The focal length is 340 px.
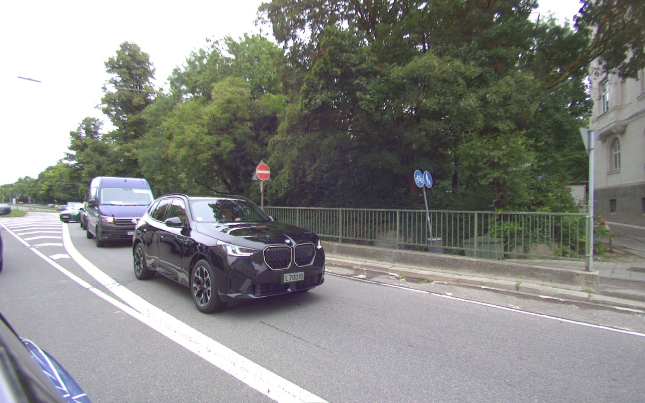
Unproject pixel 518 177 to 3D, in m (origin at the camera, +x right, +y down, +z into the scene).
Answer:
(7.14, -0.78, 11.88)

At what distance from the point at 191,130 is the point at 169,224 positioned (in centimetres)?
1547

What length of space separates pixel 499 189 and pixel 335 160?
7.91 metres

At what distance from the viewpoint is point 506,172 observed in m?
11.7

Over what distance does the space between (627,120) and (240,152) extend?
78.3 ft

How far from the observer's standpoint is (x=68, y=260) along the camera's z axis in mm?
9078

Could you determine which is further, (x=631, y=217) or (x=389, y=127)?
(x=631, y=217)

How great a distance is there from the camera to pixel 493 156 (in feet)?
37.0

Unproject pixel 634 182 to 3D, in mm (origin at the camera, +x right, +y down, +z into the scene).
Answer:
(18778, -1048, 19843)

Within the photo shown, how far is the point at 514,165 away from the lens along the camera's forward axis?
11.4 meters

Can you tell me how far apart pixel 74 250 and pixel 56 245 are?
7.01 feet

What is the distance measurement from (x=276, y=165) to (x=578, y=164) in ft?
143

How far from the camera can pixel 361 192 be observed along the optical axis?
17156mm

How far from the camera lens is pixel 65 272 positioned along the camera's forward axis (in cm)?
743

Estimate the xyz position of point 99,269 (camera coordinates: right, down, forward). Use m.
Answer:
(-5.02, 1.55, 7.72)

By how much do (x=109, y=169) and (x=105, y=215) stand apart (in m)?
33.4

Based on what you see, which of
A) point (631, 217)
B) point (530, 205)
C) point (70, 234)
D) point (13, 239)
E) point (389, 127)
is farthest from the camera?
point (631, 217)

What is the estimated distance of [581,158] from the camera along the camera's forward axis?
4105cm

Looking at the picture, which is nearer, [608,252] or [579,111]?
[608,252]

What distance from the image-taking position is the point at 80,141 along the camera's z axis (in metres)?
57.0

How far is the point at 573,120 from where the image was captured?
12.4 meters

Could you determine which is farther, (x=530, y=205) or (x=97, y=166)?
(x=97, y=166)

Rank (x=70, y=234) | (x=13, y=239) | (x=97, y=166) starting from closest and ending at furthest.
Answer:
(x=13, y=239) < (x=70, y=234) < (x=97, y=166)
